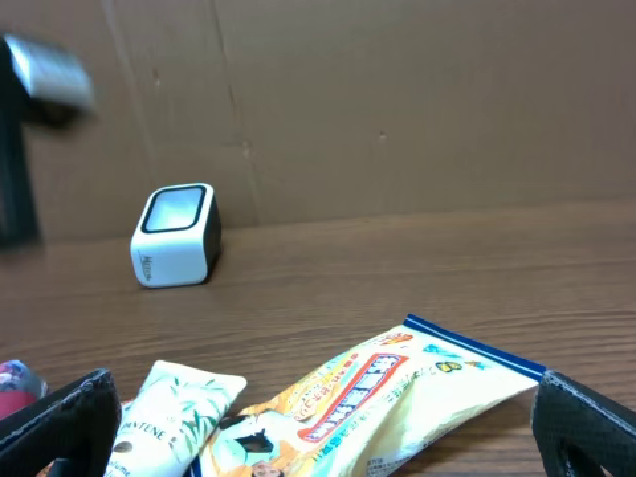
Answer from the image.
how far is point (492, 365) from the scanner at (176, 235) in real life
36.5 cm
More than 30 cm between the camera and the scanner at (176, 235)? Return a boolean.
true
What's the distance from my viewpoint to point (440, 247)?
52.2 cm
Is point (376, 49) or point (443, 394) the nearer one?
point (443, 394)
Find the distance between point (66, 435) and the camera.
7.7 cm
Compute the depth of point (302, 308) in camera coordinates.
44.4 cm
